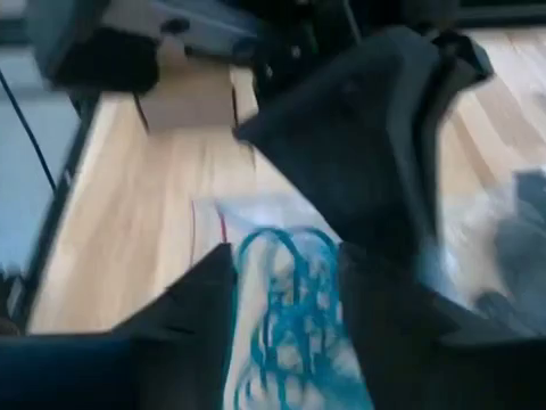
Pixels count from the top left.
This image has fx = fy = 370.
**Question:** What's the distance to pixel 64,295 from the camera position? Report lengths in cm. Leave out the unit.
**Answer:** 29.8

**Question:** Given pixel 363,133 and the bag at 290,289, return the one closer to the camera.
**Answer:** pixel 363,133

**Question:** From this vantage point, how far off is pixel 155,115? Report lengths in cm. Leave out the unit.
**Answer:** 38.9

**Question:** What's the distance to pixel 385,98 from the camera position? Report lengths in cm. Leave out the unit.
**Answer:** 9.7

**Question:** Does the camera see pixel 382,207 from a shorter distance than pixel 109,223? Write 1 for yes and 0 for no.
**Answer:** 1

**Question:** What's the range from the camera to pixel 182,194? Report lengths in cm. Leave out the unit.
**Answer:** 36.0

